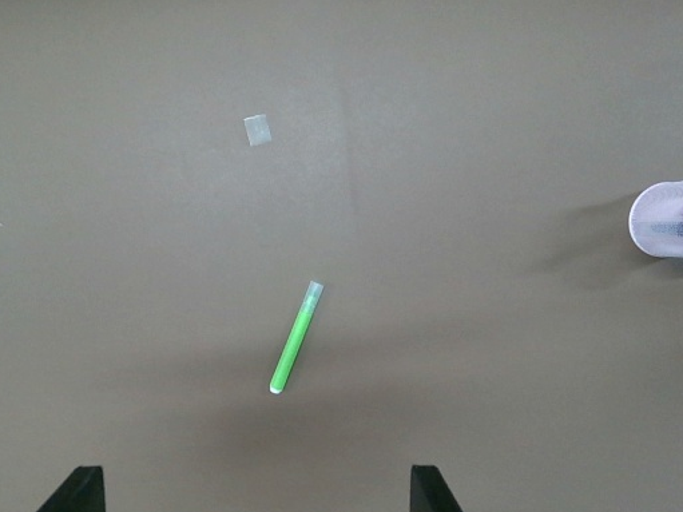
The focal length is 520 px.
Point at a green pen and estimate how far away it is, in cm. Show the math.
Position in the image: (306, 312)
Opposite edges: (274, 392), (317, 284)
Apparent size = √((317 - 274)² + (392 - 284)²) = 116 px
True size ≈ 13.1 cm
Distance = focal length · true size / apparent size = 520 · 13.1 / 116 = 58.7 cm
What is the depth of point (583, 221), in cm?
56.0
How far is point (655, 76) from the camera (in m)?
0.54
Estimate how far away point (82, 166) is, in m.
0.56
